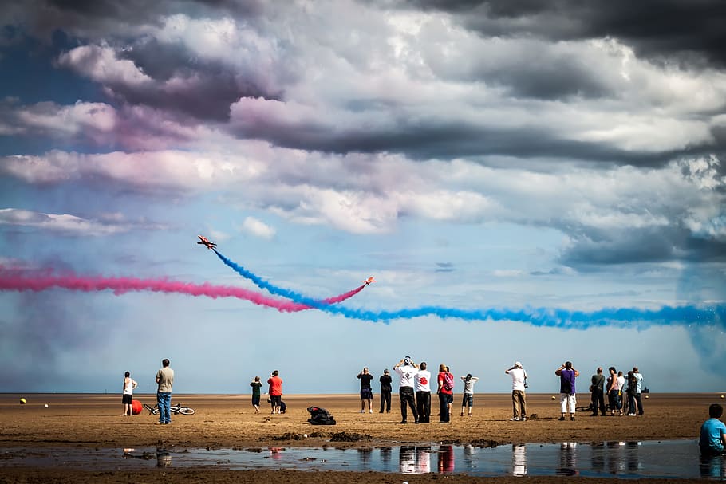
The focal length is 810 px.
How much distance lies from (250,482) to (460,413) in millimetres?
28220

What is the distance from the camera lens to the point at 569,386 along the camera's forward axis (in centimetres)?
3434

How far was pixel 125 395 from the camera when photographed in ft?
128

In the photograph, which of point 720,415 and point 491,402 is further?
point 491,402

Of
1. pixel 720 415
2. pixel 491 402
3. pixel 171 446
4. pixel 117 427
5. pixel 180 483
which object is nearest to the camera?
pixel 180 483

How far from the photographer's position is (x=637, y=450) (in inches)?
866

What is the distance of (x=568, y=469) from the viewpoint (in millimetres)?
17656

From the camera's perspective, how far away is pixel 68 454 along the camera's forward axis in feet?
68.3

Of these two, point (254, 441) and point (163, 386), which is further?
point (163, 386)

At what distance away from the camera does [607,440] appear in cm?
2519

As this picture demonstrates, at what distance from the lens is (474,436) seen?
26.5 metres

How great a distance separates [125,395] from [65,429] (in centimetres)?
864

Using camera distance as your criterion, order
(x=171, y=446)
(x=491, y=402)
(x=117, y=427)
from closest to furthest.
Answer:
(x=171, y=446), (x=117, y=427), (x=491, y=402)

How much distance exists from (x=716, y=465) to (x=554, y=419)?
19.1 meters

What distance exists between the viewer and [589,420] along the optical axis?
35.2 meters

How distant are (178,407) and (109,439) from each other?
18.0 metres

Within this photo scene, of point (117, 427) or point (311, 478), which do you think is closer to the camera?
point (311, 478)

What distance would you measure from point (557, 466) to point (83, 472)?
10311 millimetres

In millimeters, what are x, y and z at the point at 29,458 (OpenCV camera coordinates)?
(-8147, 5295, 19797)

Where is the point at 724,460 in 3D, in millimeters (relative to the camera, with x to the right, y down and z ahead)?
(8738, 5279, 19594)

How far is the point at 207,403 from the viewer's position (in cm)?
7981

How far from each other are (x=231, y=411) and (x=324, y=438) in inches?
1040

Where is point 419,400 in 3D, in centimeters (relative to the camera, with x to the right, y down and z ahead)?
(219, 619, 3166)
